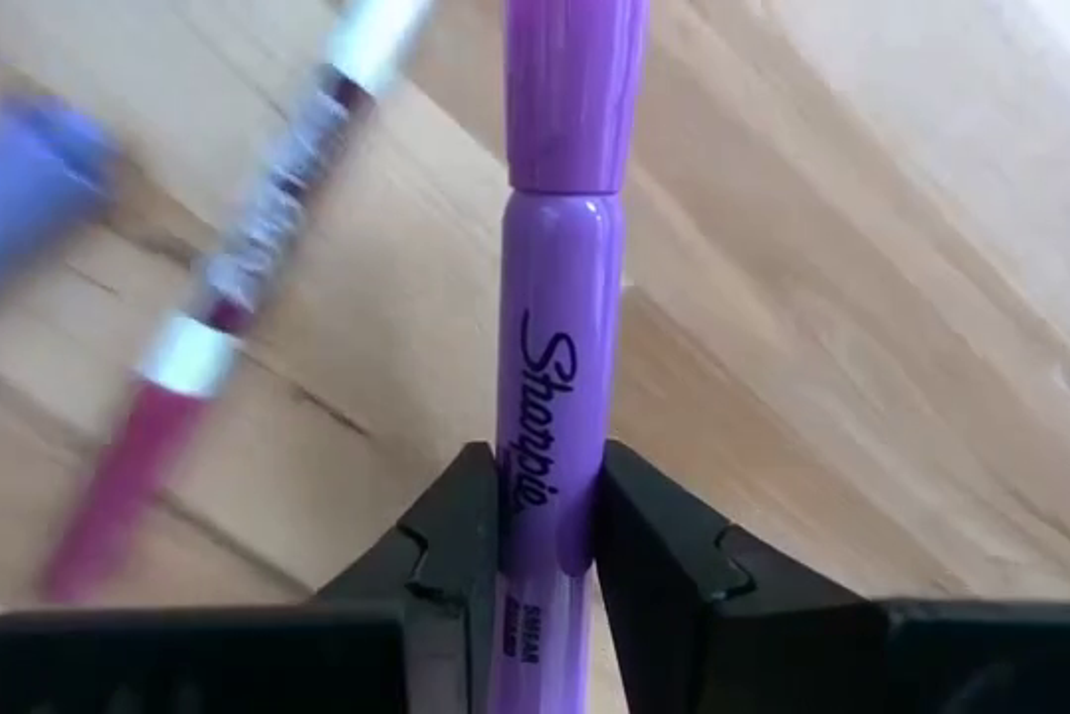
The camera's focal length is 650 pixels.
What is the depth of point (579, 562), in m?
0.090
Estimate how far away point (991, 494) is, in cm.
12.5
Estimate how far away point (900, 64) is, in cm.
11.7
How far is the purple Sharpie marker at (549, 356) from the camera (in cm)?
8.6
